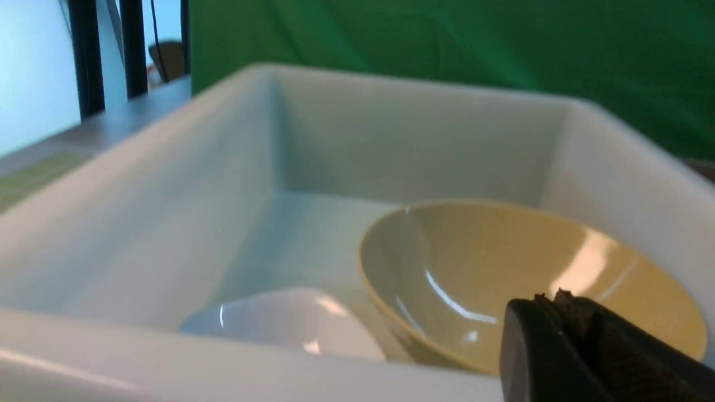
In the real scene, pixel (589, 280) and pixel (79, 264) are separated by 357 mm, point to point.
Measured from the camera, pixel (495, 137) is 590 mm away.
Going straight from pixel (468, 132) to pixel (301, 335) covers 339 mm.
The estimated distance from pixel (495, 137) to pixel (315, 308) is 330 mm.
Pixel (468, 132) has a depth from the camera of 592 mm.
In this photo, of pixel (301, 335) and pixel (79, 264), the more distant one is pixel (301, 335).
